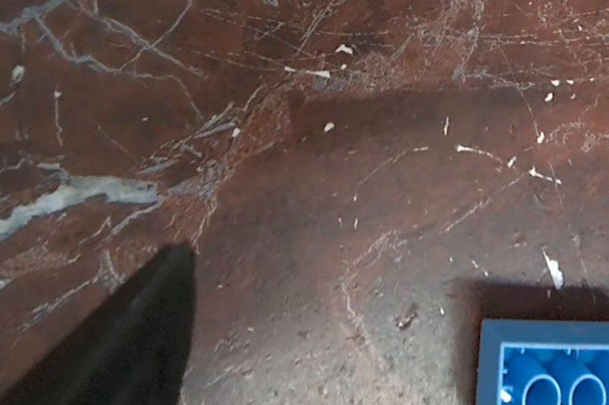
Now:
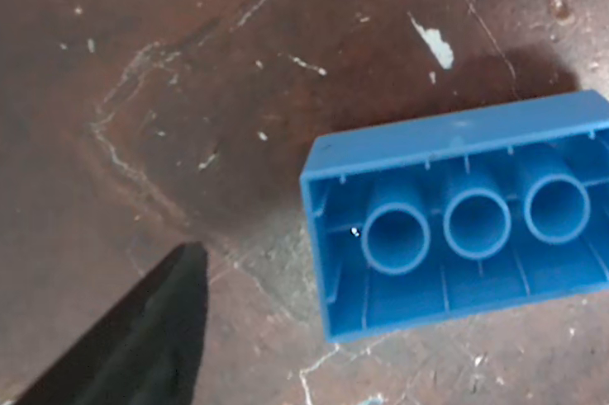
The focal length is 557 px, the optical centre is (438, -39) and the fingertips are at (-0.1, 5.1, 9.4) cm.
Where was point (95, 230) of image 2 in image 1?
[321, 358]
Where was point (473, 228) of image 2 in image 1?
[582, 403]
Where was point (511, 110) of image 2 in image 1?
[606, 326]
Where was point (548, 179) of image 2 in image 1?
out of view
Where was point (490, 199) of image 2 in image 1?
[597, 384]
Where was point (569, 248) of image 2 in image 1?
out of view
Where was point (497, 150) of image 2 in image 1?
[604, 351]
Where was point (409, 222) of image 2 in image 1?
[549, 390]
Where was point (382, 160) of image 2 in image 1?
[542, 344]
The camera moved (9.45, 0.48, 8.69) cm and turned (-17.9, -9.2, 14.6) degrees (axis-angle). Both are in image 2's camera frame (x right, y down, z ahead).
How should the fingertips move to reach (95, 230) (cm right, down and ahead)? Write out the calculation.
In image 1: (321, 358)
Lens distortion: small
With the camera's turn undone = (321, 358) rotated by (17.9, 9.2, -14.6) degrees = (490, 140)
Disparity in x = 490 - 95 = 395 px
Pixels from centre = 490 - 438 = 52 px
Depth = (focal length * move right - pixels from centre * move ahead) / disparity = (557 * 9.45 - 52 * 8.69) / 395 = (5263.65 - 451.88) / 395 = 4811.77 / 395 = 12.2 cm
Right of the camera: about -7.5 cm
Down from the camera: about 5.5 cm
From the fingertips = (right, down, depth) - fingertips = (-7.5, 5.5, 12.2) - (-0.1, 5.1, 9.4) = (-7.4, 0.4, 2.8) cm
Between the fingers? no
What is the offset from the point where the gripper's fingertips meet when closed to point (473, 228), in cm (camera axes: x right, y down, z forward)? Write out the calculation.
In image 1: (582, 403)
Lens distortion: small
With the camera's turn undone = (582, 403) rotated by (17.9, 9.2, -14.6) degrees = (728, 136)
Disparity in x = 728 - 473 = 255 px
Pixels from centre = 728 - 438 = 290 px
Depth = (focal length * move right - pixels from centre * move ahead) / disparity = (557 * 9.45 - 290 * 8.69) / 255 = (5263.65 - 2520.1) / 255 = 2743.55 / 255 = 10.8 cm
Right of the camera: about 0.7 cm
Down from the camera: about 4.8 cm
From the fingertips = (right, down, depth) - fingertips = (0.7, 4.8, 10.8) - (-0.1, 5.1, 9.4) = (0.8, -0.3, 1.4) cm
Between the fingers? maybe
